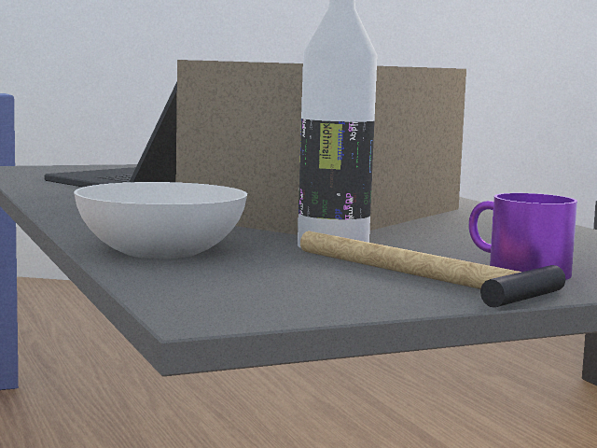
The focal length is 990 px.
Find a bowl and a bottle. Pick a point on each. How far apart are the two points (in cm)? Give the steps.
Bowl: pixel (160, 221), depth ~ 105.1 cm
Bottle: pixel (338, 127), depth ~ 115.3 cm
Difference in the image plane ~ 22.1 cm
Depth difference = 115.3 - 105.1 = 10.2 cm
Distance = sqrt(difference in the image plane**2 + depth difference**2) = sqrt(22.1**2 + 10.2**2) = 24.3 cm
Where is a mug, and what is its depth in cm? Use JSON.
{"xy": [528, 231], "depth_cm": 104.6}
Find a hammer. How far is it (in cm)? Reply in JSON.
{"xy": [441, 268], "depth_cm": 102.2}
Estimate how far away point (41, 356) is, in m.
3.42
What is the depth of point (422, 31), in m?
4.16
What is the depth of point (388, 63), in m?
4.20
